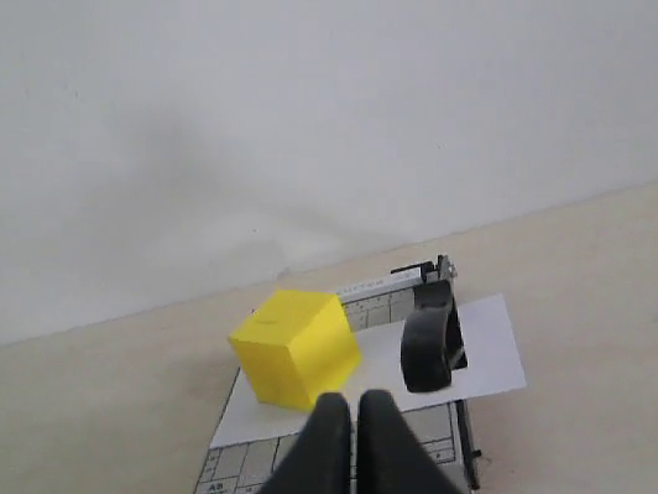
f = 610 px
[request] Straight-line check: does the paper at 494,372 lie within 10 centimetres of the fingertips? Yes or no?
[reply] No.
[request] Which horizontal direction in the frame leads the paper at 494,372 to the cube at 296,347?
[reply] Left.
